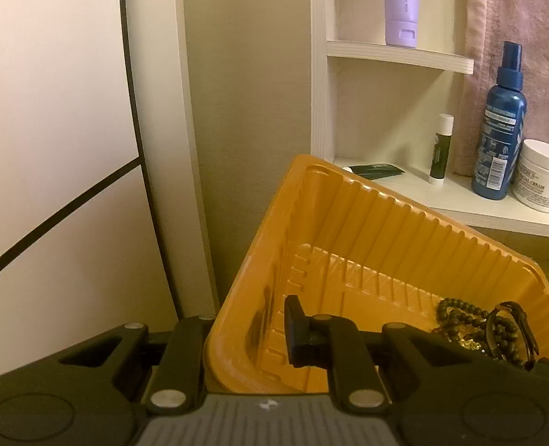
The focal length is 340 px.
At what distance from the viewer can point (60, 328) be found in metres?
0.294

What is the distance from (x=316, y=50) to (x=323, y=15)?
0.031 metres

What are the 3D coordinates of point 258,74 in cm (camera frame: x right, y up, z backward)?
(-1.8, 17.3, -36.4)

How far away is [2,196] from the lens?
21.3 cm

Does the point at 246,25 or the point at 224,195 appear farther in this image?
the point at 224,195

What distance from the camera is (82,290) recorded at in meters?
0.325

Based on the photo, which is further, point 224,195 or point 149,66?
point 224,195

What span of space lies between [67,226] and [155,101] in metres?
0.174

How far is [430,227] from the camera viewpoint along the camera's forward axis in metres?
0.265

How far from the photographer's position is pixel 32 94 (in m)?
0.222

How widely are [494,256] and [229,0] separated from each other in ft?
1.273

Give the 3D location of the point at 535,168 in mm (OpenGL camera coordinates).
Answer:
(263, 55, -259)

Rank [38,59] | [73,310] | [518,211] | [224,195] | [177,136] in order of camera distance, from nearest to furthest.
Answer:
[38,59], [518,211], [73,310], [177,136], [224,195]

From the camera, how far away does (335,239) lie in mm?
280

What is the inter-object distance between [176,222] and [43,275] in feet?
0.667

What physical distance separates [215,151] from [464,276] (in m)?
0.329

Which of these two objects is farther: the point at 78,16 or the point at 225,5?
the point at 225,5

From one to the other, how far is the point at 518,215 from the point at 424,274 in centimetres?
11.6

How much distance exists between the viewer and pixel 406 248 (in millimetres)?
276

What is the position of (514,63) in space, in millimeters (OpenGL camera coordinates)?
(226, 149, -229)

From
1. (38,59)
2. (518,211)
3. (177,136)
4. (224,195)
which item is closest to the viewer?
(38,59)

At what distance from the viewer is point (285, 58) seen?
0.347 metres

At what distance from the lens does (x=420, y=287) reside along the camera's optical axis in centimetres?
28.6
